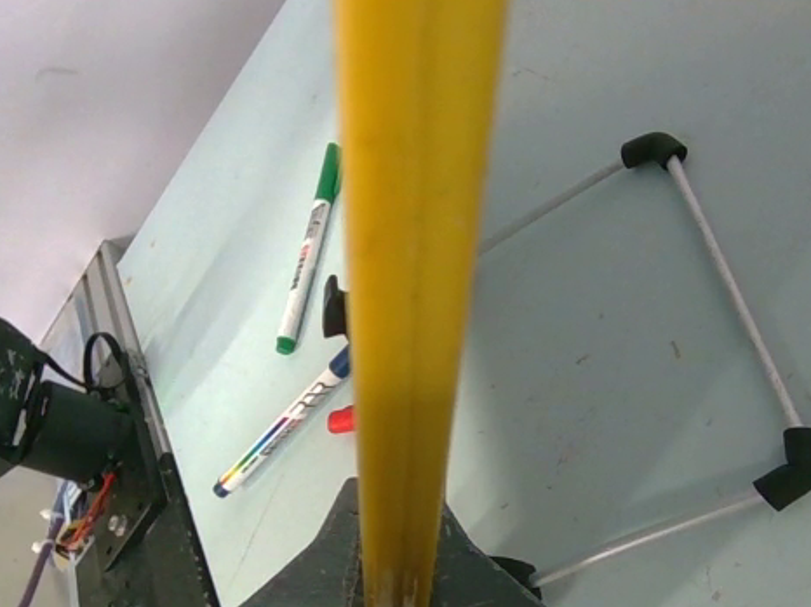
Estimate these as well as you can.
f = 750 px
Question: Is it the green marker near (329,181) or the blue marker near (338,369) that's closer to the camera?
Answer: The blue marker is in front.

